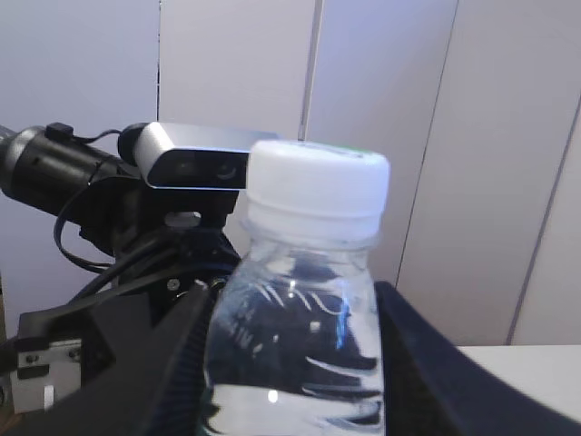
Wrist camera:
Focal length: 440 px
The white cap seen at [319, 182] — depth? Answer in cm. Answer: 9.3 centimetres
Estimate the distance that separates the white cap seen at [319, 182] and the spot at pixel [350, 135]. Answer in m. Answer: 1.221 metres
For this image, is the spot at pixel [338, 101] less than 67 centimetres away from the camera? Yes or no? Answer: no
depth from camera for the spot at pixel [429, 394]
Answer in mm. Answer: 69 millimetres
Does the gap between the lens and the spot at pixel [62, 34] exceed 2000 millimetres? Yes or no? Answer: no
